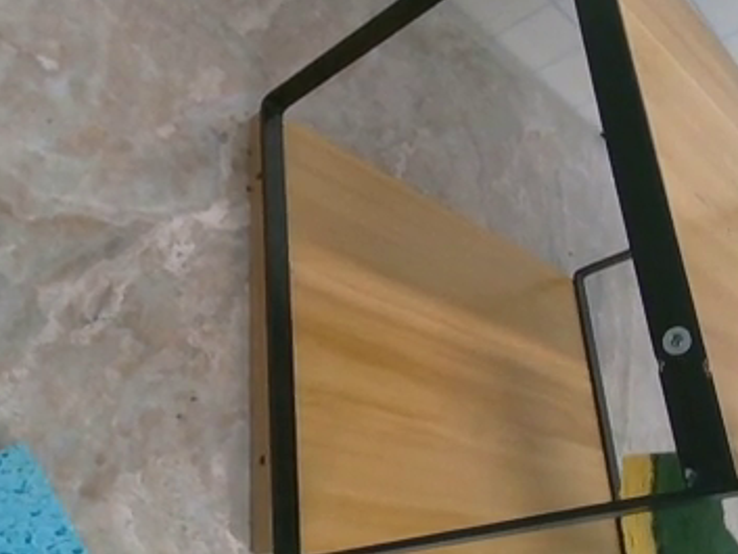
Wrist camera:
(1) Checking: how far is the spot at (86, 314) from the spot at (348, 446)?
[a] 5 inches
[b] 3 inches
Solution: [a] 5 inches
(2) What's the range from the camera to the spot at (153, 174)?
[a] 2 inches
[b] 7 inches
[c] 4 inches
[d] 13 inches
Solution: [d] 13 inches
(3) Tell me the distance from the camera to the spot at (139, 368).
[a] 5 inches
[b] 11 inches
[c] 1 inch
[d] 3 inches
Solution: [b] 11 inches
